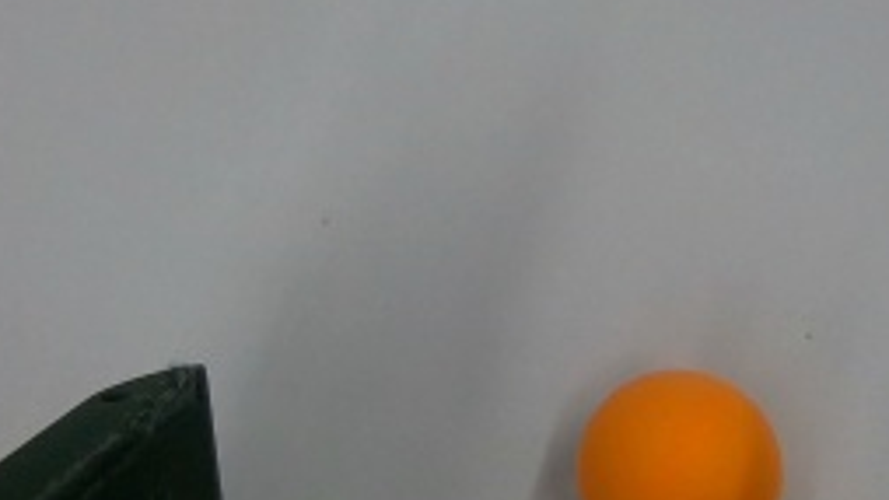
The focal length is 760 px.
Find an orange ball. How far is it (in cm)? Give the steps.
Pixel: (677, 456)
Opposite edges: (579, 473), (782, 473)
Apparent size = 782 - 579 = 203 px
Actual size: about 3.9 cm
Depth = focal length * actual size / apparent size = 760 * 3.9 / 203 = 14.6 cm
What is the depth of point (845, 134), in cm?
19.1
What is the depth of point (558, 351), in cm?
18.7
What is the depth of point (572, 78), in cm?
20.8
